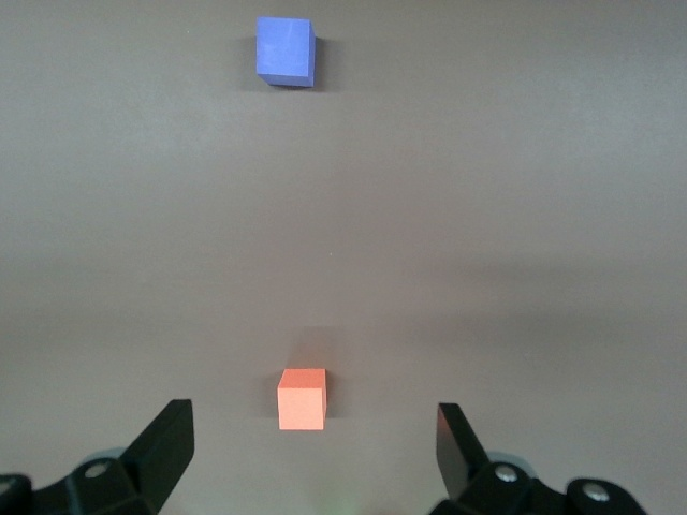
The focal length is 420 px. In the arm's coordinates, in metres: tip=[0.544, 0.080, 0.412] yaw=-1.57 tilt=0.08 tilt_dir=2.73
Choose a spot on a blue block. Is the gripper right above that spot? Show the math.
Blue block: pixel (284, 40)
Going straight down, the gripper lands at: (344, 246)
Offset right in the image ≈ -0.062 m
Offset up in the image ≈ 0.246 m
Image right, in the arm's axes = (cos(yaw), sin(yaw)) = (cos(-1.57), sin(-1.57)) = (0.001, -1.000)
Image up, in the arm's axes = (-sin(yaw), cos(yaw)) = (1.000, 0.001)
Move = offset right · image right + offset up · image up = -0.062 · (0.001, -1.000) + 0.246 · (1.000, 0.001) = (0.246, 0.062) m
New position = tip + move = (0.544, 0.080) + (0.246, 0.062) = (0.790, 0.142) m
Distance to move = √(0.246² + 0.062²) = 0.254 m
Lined up (within 0.02 m)? 0.254 ≥ 0.02, so no
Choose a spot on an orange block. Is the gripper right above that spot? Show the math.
Orange block: pixel (302, 391)
Going straight down, the gripper lands at: (344, 246)
Offset right in the image ≈ -0.058 m
Offset up in the image ≈ -0.187 m
Image right, in the arm's axes = (cos(yaw), sin(yaw)) = (cos(-1.57), sin(-1.57)) = (0.001, -1.000)
Image up, in the arm's axes = (-sin(yaw), cos(yaw)) = (1.000, 0.001)
Move = offset right · image right + offset up · image up = -0.058 · (0.001, -1.000) + (-0.187) · (1.000, 0.001) = (-0.187, 0.058) m
New position = tip + move = (0.544, 0.080) + (-0.187, 0.058) = (0.357, 0.138) m
Distance to move = √((-0.187)² + 0.058²) = 0.196 m
Lined up (within 0.02 m)? 0.196 ≥ 0.02, so no
